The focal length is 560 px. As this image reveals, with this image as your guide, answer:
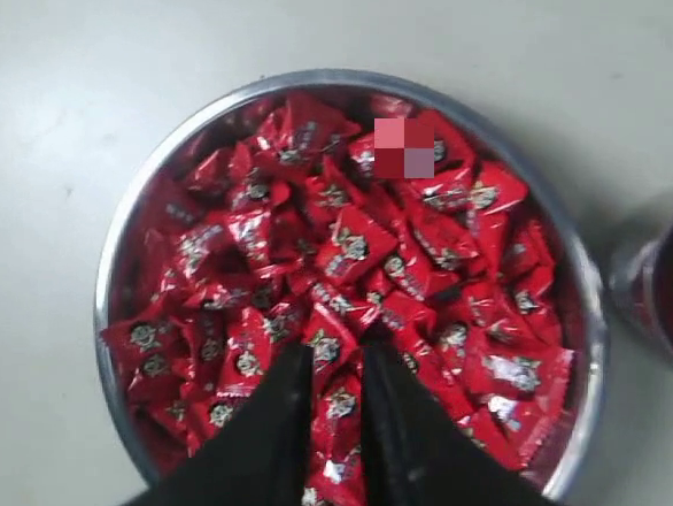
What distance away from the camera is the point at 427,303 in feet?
0.871

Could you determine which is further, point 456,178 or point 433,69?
point 433,69

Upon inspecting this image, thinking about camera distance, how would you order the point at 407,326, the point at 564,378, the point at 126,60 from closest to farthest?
the point at 564,378
the point at 407,326
the point at 126,60

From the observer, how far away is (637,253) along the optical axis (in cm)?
19.2

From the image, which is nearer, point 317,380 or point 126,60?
point 317,380

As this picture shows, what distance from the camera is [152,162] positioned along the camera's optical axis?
0.279m

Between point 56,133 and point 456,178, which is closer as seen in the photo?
point 456,178

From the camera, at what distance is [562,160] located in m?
0.259

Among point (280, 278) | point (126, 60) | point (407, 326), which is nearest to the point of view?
point (407, 326)

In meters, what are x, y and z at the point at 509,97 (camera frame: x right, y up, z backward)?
(0.081, 0.073, -0.265)

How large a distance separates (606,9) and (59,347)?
342 millimetres

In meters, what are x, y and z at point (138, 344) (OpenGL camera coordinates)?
(-0.096, -0.044, -0.279)

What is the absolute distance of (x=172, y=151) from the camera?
0.276 metres

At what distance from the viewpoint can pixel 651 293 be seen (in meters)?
0.180

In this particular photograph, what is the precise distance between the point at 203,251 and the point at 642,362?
20.4 cm

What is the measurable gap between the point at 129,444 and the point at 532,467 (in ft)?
0.616

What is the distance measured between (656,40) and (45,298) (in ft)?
1.149

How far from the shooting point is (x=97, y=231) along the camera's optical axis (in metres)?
0.333

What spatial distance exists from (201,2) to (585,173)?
22.0 cm

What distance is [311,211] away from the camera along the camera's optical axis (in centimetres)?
28.8

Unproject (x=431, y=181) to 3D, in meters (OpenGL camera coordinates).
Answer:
(0.043, 0.033, -0.258)

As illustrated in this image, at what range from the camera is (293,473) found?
0.085 metres

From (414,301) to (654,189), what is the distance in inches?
4.55
